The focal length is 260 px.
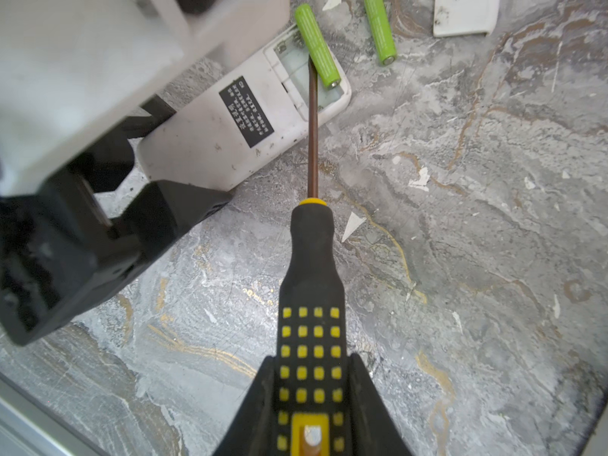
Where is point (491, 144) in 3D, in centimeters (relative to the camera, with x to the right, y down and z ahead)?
(11.1, -4.6, 14.8)

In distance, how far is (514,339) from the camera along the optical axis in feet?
0.489

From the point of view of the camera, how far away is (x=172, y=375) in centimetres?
18.2

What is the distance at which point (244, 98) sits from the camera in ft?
0.489

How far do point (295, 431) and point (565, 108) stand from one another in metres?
0.203

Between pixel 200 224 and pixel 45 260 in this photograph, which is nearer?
pixel 45 260

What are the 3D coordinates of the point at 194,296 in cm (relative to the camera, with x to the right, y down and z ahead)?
(-7.5, 4.4, 17.8)

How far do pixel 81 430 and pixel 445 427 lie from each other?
255mm

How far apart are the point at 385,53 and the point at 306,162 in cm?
7.4

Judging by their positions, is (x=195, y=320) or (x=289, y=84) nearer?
(x=289, y=84)

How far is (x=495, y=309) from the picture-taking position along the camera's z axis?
0.493 ft

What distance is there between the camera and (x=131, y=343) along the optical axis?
0.186 metres

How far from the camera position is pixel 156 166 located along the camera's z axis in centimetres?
15.6

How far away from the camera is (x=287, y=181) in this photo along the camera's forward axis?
16.6 centimetres

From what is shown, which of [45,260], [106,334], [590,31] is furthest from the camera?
[106,334]

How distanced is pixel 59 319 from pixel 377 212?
150 mm

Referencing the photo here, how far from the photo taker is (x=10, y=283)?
84 mm
